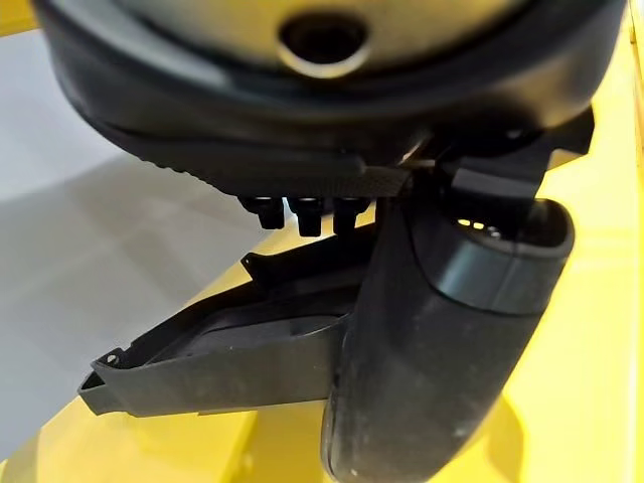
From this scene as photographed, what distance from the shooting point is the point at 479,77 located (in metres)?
0.043

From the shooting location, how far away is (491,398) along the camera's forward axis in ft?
0.210

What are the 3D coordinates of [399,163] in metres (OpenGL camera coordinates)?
(0.012, 0.018, -0.060)

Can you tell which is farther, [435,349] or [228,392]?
[228,392]

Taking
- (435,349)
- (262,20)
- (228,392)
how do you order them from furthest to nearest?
(228,392) > (435,349) > (262,20)

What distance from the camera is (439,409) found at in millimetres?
66

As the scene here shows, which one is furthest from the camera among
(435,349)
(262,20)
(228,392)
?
(228,392)

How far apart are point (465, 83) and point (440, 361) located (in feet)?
0.160

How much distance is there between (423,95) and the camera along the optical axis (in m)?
0.045

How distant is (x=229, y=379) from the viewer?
0.088 m

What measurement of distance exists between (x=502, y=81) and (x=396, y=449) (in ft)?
0.261

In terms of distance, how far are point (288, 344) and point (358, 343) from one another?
19mm

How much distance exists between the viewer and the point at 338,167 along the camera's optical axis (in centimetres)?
5.8

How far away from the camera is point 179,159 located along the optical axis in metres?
0.060

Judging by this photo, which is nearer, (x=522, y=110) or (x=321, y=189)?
(x=522, y=110)

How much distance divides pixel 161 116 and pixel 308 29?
0.090 ft

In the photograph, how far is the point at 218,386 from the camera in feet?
0.296

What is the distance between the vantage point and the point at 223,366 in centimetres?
8.6

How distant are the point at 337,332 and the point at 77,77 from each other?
0.068 m

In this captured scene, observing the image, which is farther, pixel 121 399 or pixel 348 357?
pixel 121 399

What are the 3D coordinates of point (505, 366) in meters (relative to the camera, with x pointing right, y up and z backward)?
(0.033, -0.022, -0.059)

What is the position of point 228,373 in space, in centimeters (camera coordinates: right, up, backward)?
(-3.1, -3.4, -8.7)

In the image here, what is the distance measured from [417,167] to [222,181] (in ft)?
0.145
